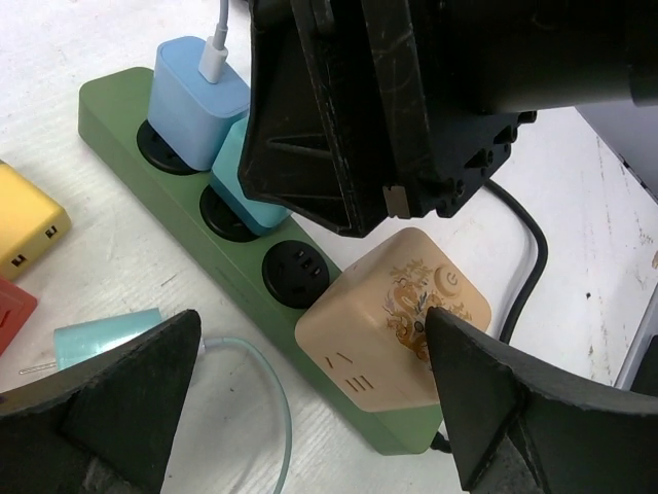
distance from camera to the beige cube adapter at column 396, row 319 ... 14 cm
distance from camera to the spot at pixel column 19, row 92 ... 21 cm
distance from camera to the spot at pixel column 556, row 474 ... 7 cm
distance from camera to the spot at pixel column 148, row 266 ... 21 cm
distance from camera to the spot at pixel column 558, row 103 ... 9 cm
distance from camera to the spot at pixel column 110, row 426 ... 9 cm
